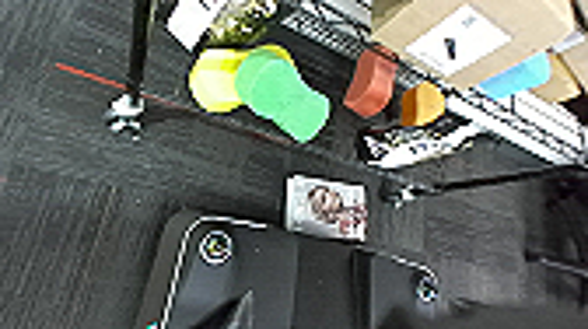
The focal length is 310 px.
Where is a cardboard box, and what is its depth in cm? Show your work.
Pixel: (446, 29)
Edges: (379, 43), (554, 43)
Size in pixels = 554 - 379 = 175 px
Actual size ≈ 18.6 cm
Depth = focal length * actual size / size in pixels = 310 * 18.6 / 175 = 32.9 cm
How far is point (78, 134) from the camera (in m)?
0.73
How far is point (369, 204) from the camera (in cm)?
110.8
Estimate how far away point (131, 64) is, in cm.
53.7
